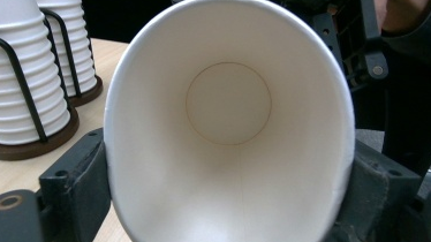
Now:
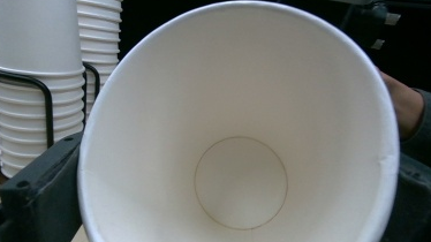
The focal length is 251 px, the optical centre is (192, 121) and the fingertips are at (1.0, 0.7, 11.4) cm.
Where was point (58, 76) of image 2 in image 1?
[15, 28]
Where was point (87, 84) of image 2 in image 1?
[52, 33]
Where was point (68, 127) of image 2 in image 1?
[44, 82]
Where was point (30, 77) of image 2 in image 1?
out of view
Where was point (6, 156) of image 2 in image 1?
out of view
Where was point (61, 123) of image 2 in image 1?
[35, 80]
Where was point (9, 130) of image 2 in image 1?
out of view
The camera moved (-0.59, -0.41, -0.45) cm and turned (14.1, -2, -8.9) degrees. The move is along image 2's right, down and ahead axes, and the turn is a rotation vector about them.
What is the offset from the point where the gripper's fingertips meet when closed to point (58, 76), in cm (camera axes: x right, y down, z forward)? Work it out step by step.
Same point in image 1: (15, 28)
Lens distortion: small
With the camera's turn undone = (15, 28) rotated by (-14.1, 2, 8.9) degrees = (49, 72)
Disparity in x = 49 - 58 = -9 px, too small to triangulate
Estimated depth: about 24.2 cm
Right of the camera: about -13.1 cm
Down from the camera: about -4.3 cm
Offset = (right, down, depth) - fingertips = (-13.1, -4.3, 24.2) - (1.0, 0.7, 11.4) = (-14.1, -5.0, 12.8) cm
Between the fingers? no
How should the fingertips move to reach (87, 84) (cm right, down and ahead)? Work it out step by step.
Same point in image 1: (52, 33)
Lens distortion: small
With the camera's turn undone = (52, 33) rotated by (-14.1, 2, 8.9) degrees = (81, 81)
Disparity in x = 81 - 87 = -6 px, too small to triangulate
Estimated depth: about 32.7 cm
Right of the camera = (x - centre x) * depth / focal length = (87 - 192) * 32.7 / 251 = -13.7 cm
Down from the camera = (y - centre y) * depth / focal length = (84 - 121) * 32.7 / 251 = -4.8 cm
Offset = (right, down, depth) - fingertips = (-13.7, -4.8, 32.7) - (1.0, 0.7, 11.4) = (-14.7, -5.5, 21.3) cm
Between the fingers? no
